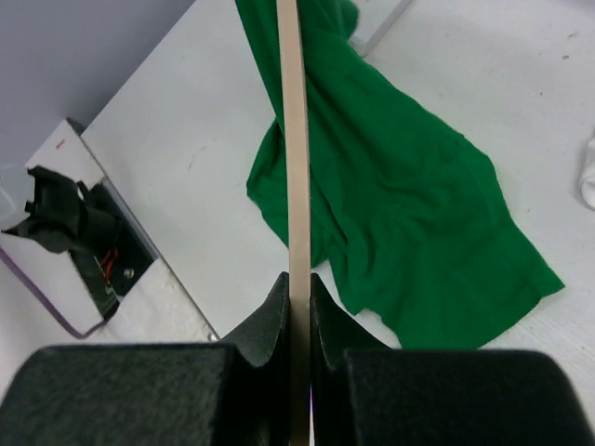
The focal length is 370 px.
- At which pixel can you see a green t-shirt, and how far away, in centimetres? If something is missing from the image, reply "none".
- (409, 223), 36.7 centimetres
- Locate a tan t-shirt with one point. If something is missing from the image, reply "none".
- none
